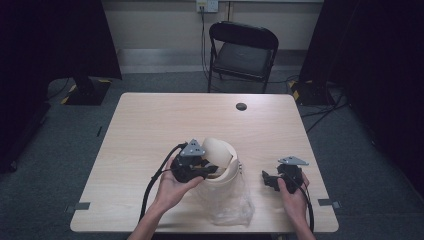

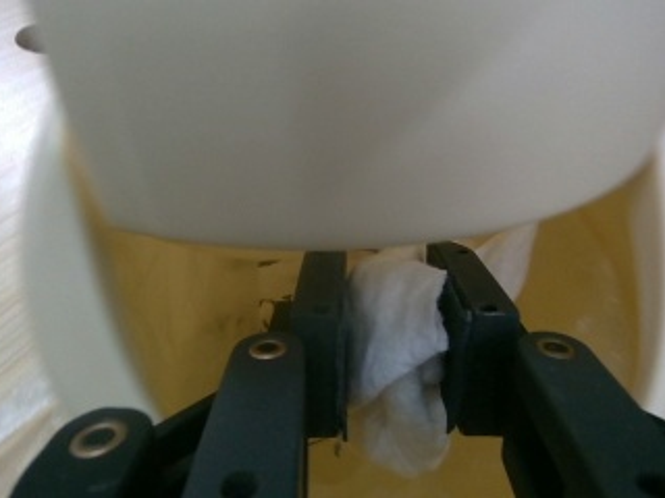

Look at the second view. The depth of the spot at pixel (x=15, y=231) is two hundred sixty-one millimetres.
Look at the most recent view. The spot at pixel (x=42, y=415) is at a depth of two hundred four millimetres.
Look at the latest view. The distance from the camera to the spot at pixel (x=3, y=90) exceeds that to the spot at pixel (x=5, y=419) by one hundred twenty-eight millimetres.
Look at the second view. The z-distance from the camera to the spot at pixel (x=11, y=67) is three hundred forty-six millimetres.
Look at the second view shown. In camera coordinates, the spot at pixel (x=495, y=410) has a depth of eighty-one millimetres.
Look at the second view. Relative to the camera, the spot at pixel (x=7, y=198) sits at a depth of two hundred seventy-four millimetres.
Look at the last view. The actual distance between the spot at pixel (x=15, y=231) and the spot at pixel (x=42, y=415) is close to one hundred fourteen millimetres.
